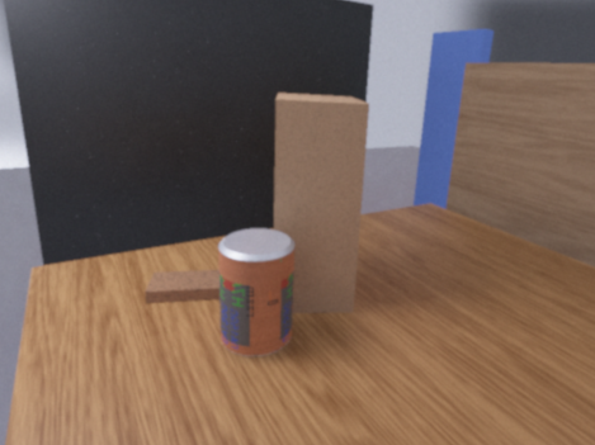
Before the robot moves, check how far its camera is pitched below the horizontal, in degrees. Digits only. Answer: 20
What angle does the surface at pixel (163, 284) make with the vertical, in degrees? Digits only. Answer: 88
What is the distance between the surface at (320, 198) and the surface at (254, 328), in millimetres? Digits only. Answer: 148
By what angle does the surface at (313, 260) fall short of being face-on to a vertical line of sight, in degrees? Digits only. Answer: 90
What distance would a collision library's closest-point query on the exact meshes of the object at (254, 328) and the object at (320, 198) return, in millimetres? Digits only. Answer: 8
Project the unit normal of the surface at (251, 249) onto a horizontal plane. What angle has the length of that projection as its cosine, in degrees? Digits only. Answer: 89
